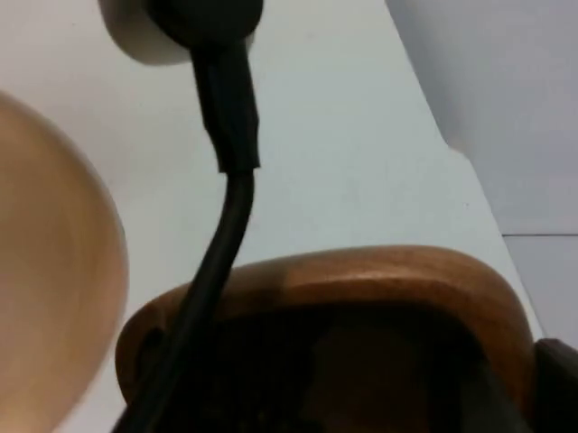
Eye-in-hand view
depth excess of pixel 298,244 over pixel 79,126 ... 4 inches
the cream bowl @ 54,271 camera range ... 13 inches
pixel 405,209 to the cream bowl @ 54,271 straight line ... 13 inches
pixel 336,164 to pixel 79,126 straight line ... 9 inches
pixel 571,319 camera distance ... 27 inches
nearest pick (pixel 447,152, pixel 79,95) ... pixel 79,95
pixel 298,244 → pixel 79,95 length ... 8 inches
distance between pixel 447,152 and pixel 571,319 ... 11 inches
